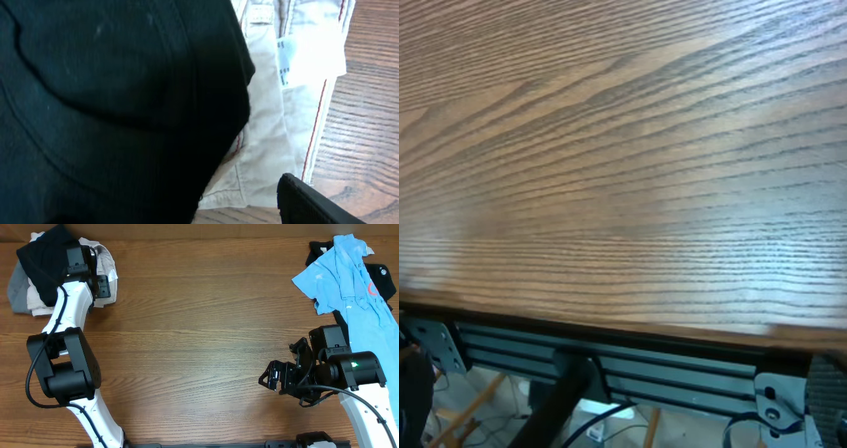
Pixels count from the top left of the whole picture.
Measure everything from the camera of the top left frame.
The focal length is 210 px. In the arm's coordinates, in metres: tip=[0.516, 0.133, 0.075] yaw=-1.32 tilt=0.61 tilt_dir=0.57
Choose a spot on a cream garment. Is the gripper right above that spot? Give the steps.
Cream garment: pixel (296, 112)
Where the gripper would land: (228, 162)
Offset right in the picture ≈ 0.049 m
Offset up in the picture ≈ 0.036 m
Picture right, in the arm's axes = (cos(yaw), sin(yaw)) = (cos(-1.32), sin(-1.32)) = (0.248, -0.969)
Picture up, in the arm's axes = (-sin(yaw), cos(yaw)) = (0.969, 0.248)
Move = offset right × picture right + offset up × picture up = 0.049 × (0.248, -0.969) + 0.036 × (0.969, 0.248) = (0.047, -0.039) m
New position = tip + move = (0.516, 0.133) + (0.047, -0.039) = (0.563, 0.094) m
Distance to move = √(0.047² + (-0.039)²) = 0.061 m
Lined up (within 0.02 m)? 0.061 ≥ 0.02, so no
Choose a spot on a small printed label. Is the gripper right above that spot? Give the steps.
Small printed label: pixel (283, 62)
Where the gripper would land: (228, 162)
Offset right in the picture ≈ 0.041 m
Offset up in the picture ≈ 0.071 m
Picture right, in the arm's axes = (cos(yaw), sin(yaw)) = (cos(-1.32), sin(-1.32)) = (0.248, -0.969)
Picture up, in the arm's axes = (-sin(yaw), cos(yaw)) = (0.969, 0.248)
Move = offset right × picture right + offset up × picture up = 0.041 × (0.248, -0.969) + 0.071 × (0.969, 0.248) = (0.079, -0.022) m
New position = tip + move = (0.516, 0.133) + (0.079, -0.022) = (0.595, 0.111) m
Distance to move = √(0.079² + (-0.022)²) = 0.082 m
Lined up (within 0.02 m)? 0.082 ≥ 0.02, so no
